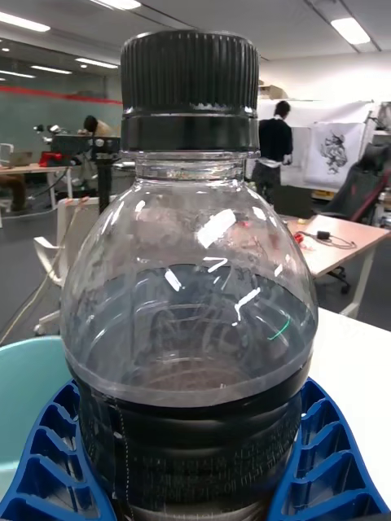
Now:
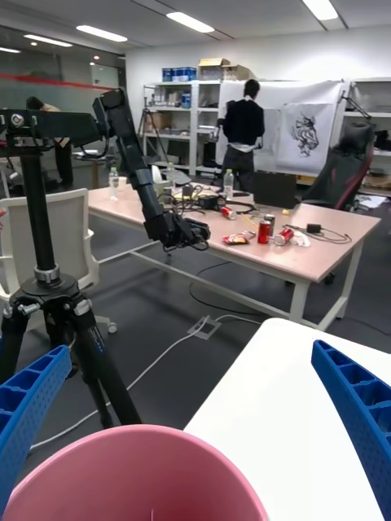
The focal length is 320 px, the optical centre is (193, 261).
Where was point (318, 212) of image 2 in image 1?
[331, 222]
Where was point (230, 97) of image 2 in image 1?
[262, 116]
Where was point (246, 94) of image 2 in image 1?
[276, 113]
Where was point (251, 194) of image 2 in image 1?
[272, 205]
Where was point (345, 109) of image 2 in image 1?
[376, 128]
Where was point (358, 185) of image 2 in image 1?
[374, 200]
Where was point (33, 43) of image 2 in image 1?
[83, 66]
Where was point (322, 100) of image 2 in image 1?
[351, 119]
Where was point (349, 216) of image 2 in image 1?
[361, 227]
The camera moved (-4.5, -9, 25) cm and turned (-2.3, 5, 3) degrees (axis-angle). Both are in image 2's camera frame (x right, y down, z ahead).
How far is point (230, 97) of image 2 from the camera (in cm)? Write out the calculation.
In image 1: (262, 116)
Lens distortion: small
With the camera's turn undone = (262, 116) rotated by (2.3, -5, -3) degrees = (226, 100)
Disparity in x = 226 − 230 = -4 px, too small to triangulate
Estimated depth ≈ 587.8 cm
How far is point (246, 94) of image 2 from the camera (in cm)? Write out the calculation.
In image 1: (276, 113)
Lens distortion: small
With the camera's turn undone = (276, 113) rotated by (2.3, -5, -3) degrees = (240, 96)
Disparity in x = 240 − 246 = -6 px, too small to triangulate
Estimated depth ≈ 466.4 cm
